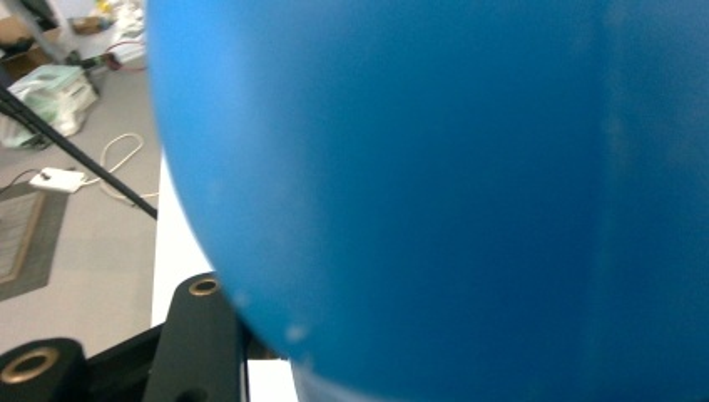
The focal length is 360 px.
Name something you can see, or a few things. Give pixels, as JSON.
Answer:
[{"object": "bottle", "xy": [435, 183]}]

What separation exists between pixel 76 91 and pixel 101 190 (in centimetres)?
51.7

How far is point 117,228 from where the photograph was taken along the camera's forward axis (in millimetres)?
1318

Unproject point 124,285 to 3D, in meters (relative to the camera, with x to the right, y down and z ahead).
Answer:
(-0.735, 0.273, 1.157)

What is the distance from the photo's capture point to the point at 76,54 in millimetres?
1700

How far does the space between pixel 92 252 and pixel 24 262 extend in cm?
23.1

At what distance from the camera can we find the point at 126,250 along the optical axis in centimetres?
125.1

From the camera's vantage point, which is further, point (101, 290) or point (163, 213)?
point (101, 290)

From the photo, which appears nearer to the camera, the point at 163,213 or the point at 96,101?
the point at 163,213

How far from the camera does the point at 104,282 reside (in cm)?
117.4

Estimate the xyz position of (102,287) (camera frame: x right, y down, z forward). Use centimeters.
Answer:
(-80.9, 28.0, 116.2)

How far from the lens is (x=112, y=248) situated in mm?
1260

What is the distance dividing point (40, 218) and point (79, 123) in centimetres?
47.5

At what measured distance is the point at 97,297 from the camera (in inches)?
44.85

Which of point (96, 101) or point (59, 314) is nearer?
point (59, 314)

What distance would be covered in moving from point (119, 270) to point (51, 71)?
3.529 ft

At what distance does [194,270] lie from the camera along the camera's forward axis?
1.147 ft

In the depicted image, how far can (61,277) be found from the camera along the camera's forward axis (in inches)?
47.21
